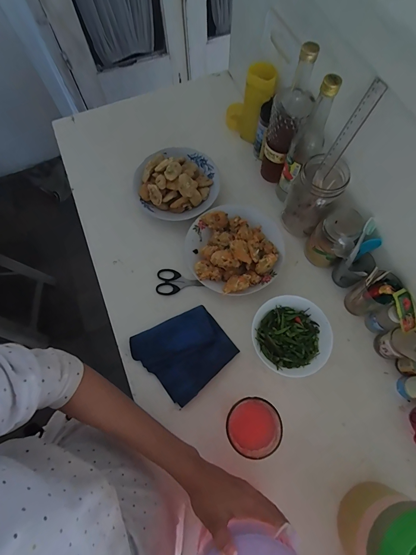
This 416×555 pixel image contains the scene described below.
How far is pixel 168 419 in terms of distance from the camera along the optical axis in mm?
526

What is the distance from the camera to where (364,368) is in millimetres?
562

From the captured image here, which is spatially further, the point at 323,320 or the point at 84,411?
the point at 323,320

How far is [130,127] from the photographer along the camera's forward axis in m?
0.99

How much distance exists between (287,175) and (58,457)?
1.977 feet

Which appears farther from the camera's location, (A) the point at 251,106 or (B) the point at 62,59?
(B) the point at 62,59

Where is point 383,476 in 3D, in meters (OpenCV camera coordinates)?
(0.302, 0.343, 0.504)

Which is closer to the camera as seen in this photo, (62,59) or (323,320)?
(323,320)

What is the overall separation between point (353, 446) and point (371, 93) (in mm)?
580

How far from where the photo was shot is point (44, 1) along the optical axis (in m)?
1.08

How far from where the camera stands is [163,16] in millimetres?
1336

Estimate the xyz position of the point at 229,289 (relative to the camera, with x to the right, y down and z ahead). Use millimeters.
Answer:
(42, 23, 566)

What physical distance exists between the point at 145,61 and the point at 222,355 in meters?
1.56

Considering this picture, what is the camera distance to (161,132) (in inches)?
42.44

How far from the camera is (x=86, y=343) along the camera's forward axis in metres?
1.24

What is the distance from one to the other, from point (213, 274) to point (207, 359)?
0.16 m

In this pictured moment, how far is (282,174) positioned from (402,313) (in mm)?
359

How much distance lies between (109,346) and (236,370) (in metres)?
0.84

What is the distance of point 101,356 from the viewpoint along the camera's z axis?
1230mm

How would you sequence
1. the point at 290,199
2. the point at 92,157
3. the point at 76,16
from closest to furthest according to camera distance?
the point at 290,199, the point at 92,157, the point at 76,16

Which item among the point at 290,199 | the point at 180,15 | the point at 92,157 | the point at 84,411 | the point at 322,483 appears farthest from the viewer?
the point at 180,15

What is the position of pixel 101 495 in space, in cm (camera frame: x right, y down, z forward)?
(-9.8, 20.2, 27.1)

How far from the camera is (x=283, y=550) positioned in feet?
0.95
